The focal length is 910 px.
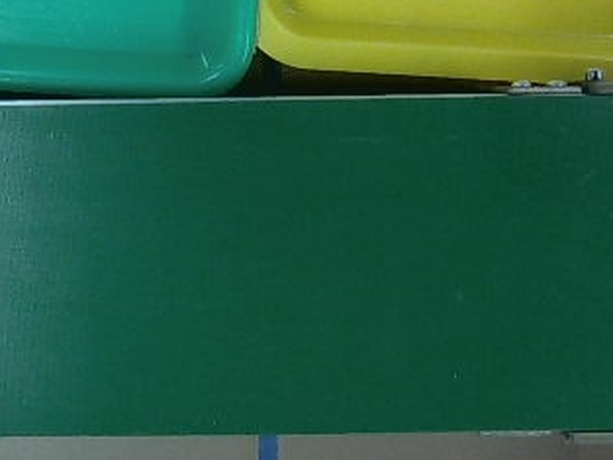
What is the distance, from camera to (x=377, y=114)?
388mm

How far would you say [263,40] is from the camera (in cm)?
41.7

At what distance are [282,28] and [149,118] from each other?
81 mm

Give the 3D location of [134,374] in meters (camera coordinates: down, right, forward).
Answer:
(0.064, -0.076, 0.397)

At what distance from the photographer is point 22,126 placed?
373mm

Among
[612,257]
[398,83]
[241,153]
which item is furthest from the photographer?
[398,83]

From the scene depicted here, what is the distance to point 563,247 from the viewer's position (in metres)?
0.41

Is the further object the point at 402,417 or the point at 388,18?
the point at 388,18

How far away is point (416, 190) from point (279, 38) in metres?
0.10

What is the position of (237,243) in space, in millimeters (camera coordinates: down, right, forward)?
(6, -30, 392)

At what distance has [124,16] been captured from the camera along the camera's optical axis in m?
0.43

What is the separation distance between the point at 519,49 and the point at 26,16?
0.23 metres

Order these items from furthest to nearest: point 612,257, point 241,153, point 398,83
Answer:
point 398,83
point 612,257
point 241,153

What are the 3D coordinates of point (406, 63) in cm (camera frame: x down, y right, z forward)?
(-7.6, 4.5, 42.4)

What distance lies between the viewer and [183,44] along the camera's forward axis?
435mm

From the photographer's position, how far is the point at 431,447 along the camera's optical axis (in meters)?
0.50

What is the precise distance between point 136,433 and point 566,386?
0.628ft

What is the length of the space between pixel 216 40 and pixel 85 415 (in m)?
0.18

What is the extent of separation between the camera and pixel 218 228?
390mm

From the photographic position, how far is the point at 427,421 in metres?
0.41

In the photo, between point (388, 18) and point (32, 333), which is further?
point (388, 18)

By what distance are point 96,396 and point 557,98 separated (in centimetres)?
23.5
